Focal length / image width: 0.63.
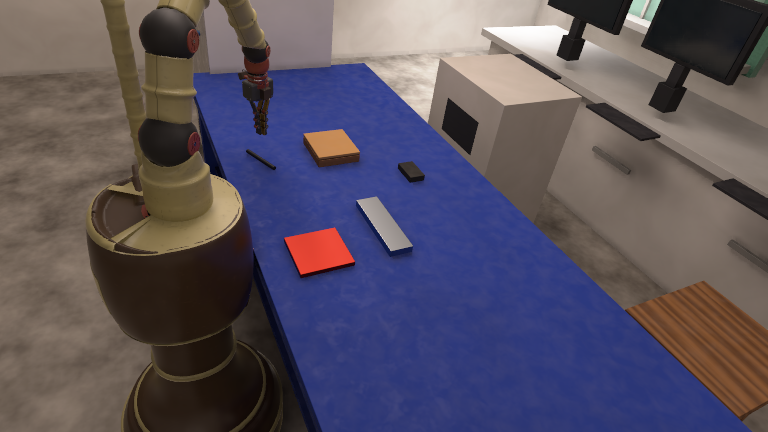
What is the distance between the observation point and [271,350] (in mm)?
2097

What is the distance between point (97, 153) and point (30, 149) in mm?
395

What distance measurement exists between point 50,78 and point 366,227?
3.637 meters

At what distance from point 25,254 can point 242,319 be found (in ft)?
3.758

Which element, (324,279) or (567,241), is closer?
(324,279)

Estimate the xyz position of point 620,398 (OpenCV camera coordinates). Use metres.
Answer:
(0.550, 0.424, 1.134)

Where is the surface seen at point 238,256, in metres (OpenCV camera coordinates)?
(-0.369, 0.103, 1.238)

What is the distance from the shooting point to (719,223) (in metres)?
2.357

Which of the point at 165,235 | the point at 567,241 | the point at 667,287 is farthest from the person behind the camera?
the point at 567,241

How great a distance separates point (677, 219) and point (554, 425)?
1.937 meters

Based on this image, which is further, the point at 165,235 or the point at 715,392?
the point at 715,392

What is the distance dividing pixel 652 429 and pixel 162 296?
1.156 metres

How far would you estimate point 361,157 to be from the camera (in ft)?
6.065

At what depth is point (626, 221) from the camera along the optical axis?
2.832 m

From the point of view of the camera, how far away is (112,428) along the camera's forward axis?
1760 mm

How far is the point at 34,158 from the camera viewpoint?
298.7 cm

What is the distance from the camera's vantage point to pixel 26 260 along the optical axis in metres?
2.338

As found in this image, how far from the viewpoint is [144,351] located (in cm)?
202.3

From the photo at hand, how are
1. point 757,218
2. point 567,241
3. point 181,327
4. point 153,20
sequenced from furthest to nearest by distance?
point 567,241
point 757,218
point 181,327
point 153,20

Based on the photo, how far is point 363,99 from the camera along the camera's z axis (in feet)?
7.402

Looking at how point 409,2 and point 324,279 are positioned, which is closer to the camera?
point 324,279

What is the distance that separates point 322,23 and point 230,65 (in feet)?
1.594

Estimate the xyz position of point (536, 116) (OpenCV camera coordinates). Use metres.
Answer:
(0.689, -0.449, 2.203)
